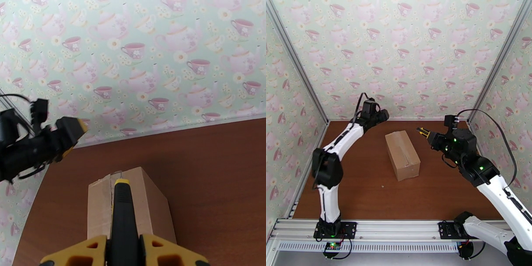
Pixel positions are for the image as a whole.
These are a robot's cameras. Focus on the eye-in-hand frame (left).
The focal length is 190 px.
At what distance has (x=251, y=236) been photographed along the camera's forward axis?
0.949 feet

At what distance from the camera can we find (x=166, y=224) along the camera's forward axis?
1.141 ft

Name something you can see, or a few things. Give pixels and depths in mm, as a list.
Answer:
- box (152, 210): 303 mm
- knife (122, 214): 90 mm

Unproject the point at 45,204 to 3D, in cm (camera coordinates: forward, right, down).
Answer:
(64.5, -35.7, 28.8)

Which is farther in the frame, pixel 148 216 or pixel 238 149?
pixel 238 149

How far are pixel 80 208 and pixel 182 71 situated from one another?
542 mm

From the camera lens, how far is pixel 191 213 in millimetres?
405

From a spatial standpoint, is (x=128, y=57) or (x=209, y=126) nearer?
(x=128, y=57)

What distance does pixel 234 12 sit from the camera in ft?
1.078

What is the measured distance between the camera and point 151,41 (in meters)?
0.459

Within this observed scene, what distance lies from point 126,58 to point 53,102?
36.3 centimetres

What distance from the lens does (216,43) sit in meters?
0.412

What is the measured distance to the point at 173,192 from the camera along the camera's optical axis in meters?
0.469

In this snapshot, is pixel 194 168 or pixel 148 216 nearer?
pixel 148 216

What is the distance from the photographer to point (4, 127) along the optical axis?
26.5 cm

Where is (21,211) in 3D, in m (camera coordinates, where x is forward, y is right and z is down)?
(0.678, -0.521, 0.357)

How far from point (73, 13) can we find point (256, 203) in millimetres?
695

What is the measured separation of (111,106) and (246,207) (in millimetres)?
539
